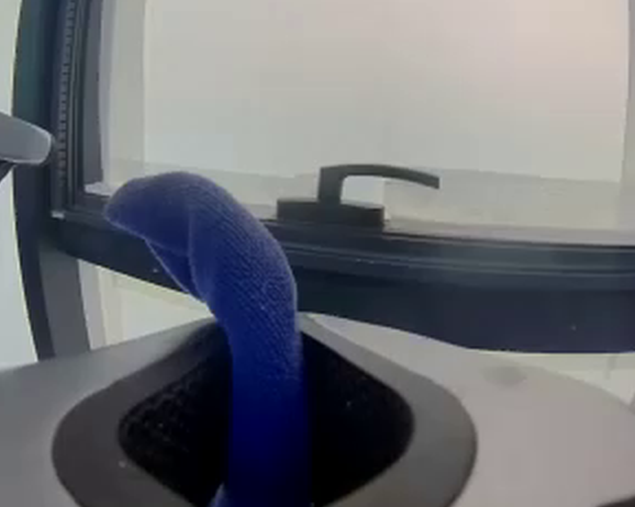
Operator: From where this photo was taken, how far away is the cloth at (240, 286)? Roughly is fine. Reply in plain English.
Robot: 89 mm, roughly.
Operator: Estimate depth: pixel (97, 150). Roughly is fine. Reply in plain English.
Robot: The camera is 444 mm from pixel (97, 150).
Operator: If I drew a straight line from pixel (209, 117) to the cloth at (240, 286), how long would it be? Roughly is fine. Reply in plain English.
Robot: Somewhere around 383 mm.
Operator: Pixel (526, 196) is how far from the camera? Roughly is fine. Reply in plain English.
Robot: I'd say 331 mm.
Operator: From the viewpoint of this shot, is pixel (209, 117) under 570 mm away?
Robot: yep
